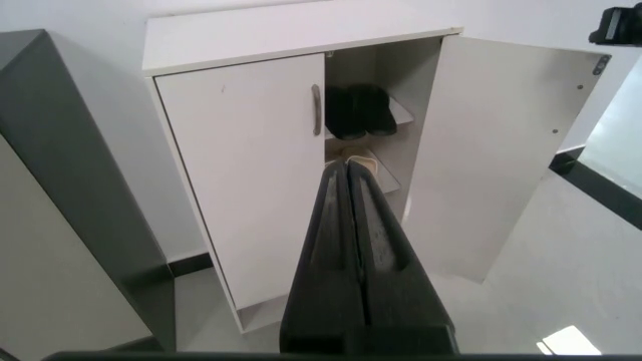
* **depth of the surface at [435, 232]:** 43.6 inches
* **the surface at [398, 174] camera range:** 42.1 inches
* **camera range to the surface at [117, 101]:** 35.2 inches
